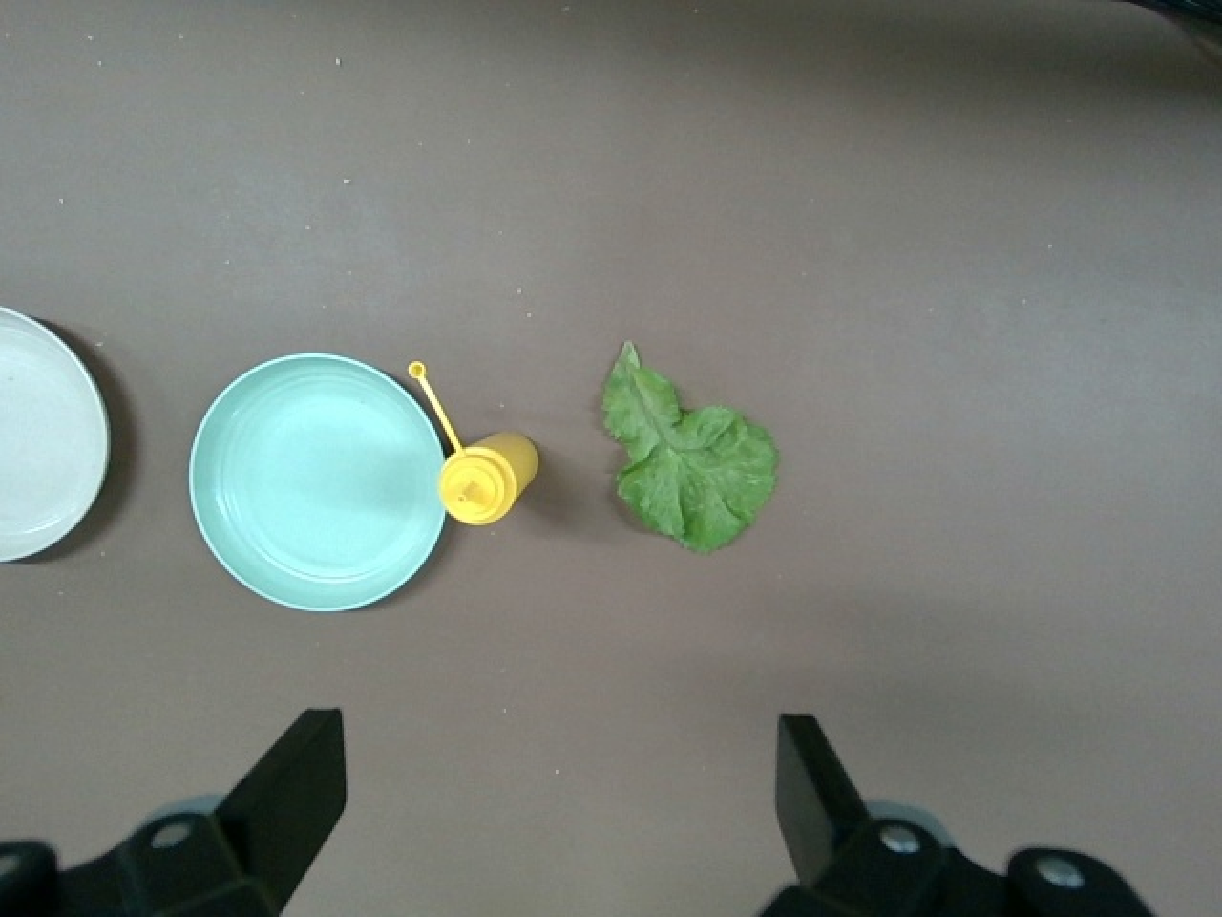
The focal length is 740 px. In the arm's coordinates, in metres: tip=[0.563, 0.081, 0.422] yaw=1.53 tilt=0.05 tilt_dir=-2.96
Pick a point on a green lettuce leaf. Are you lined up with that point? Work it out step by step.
Green lettuce leaf: pixel (697, 478)
Where the gripper would land: (603, 500)
Offset right in the picture ≈ 0.074 m
Offset up in the picture ≈ 0.017 m
Picture right, in the arm's axes = (cos(yaw), sin(yaw)) = (cos(1.53), sin(1.53)) = (0.041, 0.999)
Picture up, in the arm's axes = (-sin(yaw), cos(yaw)) = (-0.999, 0.041)
Move = offset right × picture right + offset up × picture up = 0.074 × (0.041, 0.999) + 0.017 × (-0.999, 0.041) = (-0.014, 0.075) m
Goal = tip + move = (0.563, 0.081) + (-0.014, 0.075) = (0.549, 0.156) m
Length of the move = √((-0.014)² + 0.075²) = 0.076 m
Lined up (within 0.02 m)? 0.076 ≥ 0.02, so no
